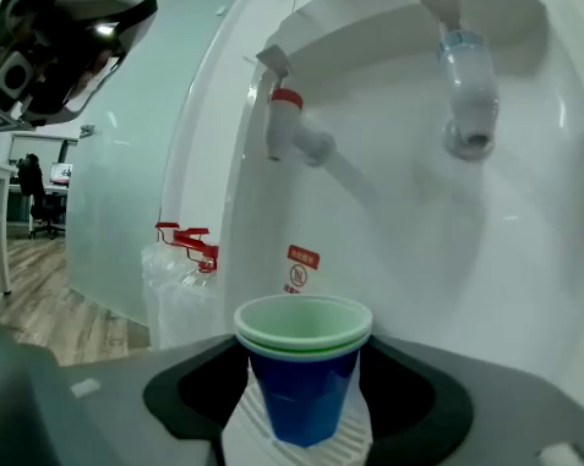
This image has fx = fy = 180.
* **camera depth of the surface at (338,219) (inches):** 5
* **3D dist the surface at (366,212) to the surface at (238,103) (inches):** 37
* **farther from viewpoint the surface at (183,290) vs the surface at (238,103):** surface at (238,103)
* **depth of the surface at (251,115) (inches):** 7
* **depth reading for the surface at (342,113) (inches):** 5
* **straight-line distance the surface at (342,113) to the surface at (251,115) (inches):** 4
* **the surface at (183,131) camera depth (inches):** 27
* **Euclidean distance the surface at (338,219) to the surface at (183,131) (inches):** 33
